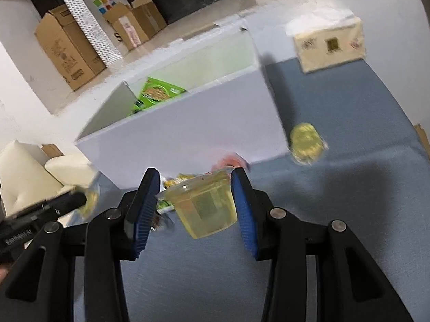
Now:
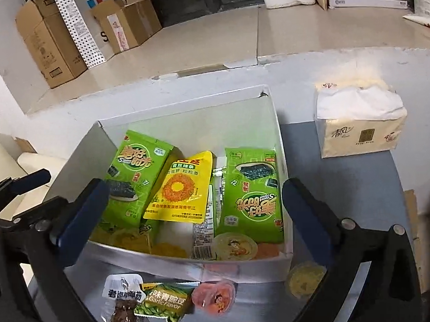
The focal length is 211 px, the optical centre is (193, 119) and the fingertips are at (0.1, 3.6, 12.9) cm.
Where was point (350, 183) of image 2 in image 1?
[331, 83]
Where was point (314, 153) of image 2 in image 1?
[297, 72]
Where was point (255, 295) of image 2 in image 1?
[267, 170]
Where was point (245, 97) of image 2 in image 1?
[230, 34]
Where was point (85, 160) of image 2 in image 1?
[113, 107]
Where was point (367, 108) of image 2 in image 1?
[322, 21]
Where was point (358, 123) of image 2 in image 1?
[319, 34]
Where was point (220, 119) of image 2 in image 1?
[216, 55]
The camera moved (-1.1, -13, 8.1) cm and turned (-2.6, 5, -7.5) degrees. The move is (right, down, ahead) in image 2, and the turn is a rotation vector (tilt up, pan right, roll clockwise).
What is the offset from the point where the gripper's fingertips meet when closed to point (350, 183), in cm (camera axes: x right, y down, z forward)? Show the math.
Match in image 1: (331, 83)
Lens distortion: too large to triangulate
Depth by eye ≈ 21.6 cm
Right of the camera ≈ 21.4 cm
Down from the camera ≈ 8.6 cm
From the fingertips = (right, down, depth) - fingertips = (21.4, 8.6, 21.6) - (0.1, 3.6, 12.9) = (21.3, 5.0, 8.7) cm
Between the fingers? no
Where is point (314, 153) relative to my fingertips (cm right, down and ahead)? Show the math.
Match in image 1: (297, 72)
Lens distortion: too large to triangulate
Depth by eye ≈ 28.1 cm
Right of the camera ≈ 18.6 cm
Down from the camera ≈ 5.1 cm
From the fingertips = (right, down, depth) - fingertips = (18.6, 5.1, 28.1) - (0.1, 3.6, 12.9) = (18.5, 1.5, 15.2) cm
Between the fingers? no
